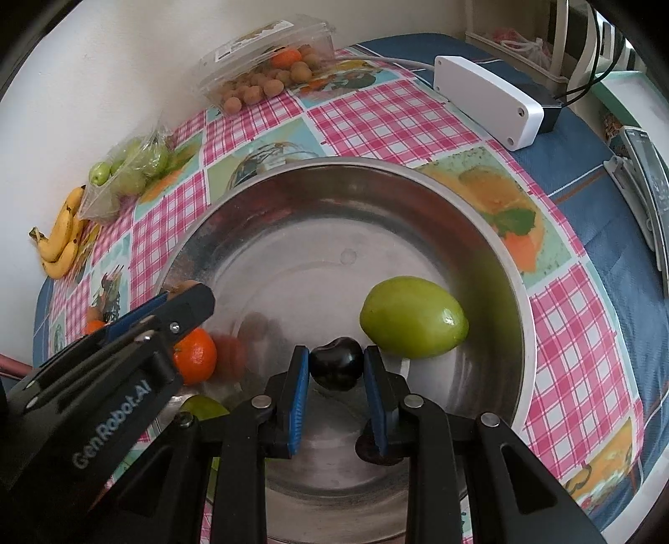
Approaching the green fruit at (409, 316) to sweep it over to the orange at (196, 352): come at it from the right or left, in camera terms?
right

Which way would a fan aimed from the orange at (196, 352) at the green fruit at (409, 316) push the air, right or left as seen by the camera?
right

